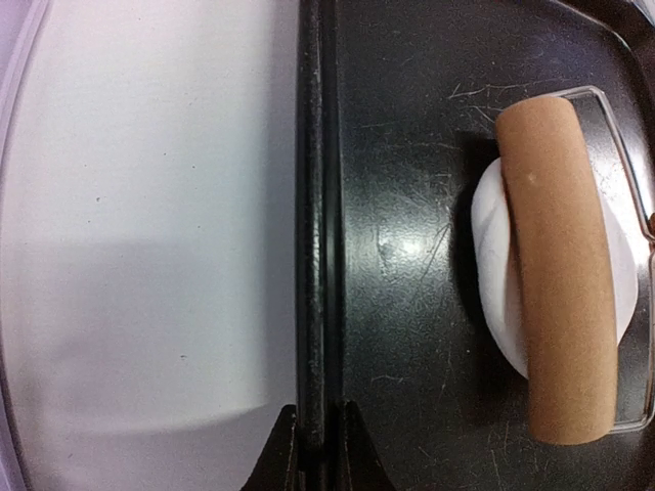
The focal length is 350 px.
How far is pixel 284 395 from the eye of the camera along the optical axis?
0.315 feet

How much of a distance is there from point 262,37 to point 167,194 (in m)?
0.064

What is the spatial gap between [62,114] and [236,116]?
0.066 m

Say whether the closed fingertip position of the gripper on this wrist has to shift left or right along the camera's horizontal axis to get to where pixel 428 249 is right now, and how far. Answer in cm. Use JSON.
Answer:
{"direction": "right", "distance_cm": 3.5}

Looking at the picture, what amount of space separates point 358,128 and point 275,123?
2.6cm

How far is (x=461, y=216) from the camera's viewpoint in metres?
0.107

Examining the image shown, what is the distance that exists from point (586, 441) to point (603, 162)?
121mm

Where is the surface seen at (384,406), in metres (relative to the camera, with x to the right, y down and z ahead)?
(0.020, 0.051, 0.097)

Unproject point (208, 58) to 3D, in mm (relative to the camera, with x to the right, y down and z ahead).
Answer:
(-37, -62, 105)

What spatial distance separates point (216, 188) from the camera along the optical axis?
0.100 metres

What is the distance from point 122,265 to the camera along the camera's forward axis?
9.4cm

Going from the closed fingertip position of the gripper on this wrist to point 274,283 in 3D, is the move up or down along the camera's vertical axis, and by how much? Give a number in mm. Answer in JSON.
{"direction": "up", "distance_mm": 40}

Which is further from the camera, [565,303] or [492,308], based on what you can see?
[492,308]

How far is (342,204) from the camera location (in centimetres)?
10.3

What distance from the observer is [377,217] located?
0.341 feet

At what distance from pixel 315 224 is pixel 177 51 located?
0.081m

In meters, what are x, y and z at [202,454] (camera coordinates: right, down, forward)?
(-0.036, 0.067, 0.090)

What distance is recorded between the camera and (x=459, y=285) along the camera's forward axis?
0.104 metres

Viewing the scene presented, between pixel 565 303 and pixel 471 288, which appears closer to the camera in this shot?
pixel 565 303

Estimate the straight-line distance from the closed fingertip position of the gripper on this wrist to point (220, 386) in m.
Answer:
0.030

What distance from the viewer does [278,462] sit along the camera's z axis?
0.211ft

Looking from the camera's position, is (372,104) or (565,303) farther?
(372,104)

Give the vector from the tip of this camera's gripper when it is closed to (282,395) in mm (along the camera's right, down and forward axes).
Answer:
(-10, -7, 3)

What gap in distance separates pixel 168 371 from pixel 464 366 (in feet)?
0.303

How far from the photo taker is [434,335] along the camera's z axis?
0.101m
